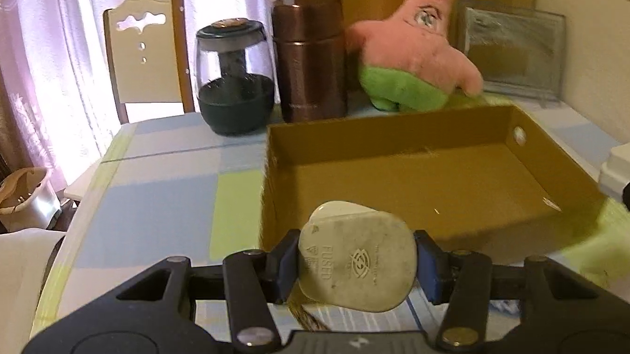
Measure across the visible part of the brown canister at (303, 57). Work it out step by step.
Physical size ~ 10.4 cm
Endpoints: (276, 60), (345, 55)
Size in pixels = sqrt((345 - 276)**2 + (60 - 55)**2) = 69 px
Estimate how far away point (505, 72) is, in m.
0.616
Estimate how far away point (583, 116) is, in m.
0.579
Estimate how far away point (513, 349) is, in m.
0.053
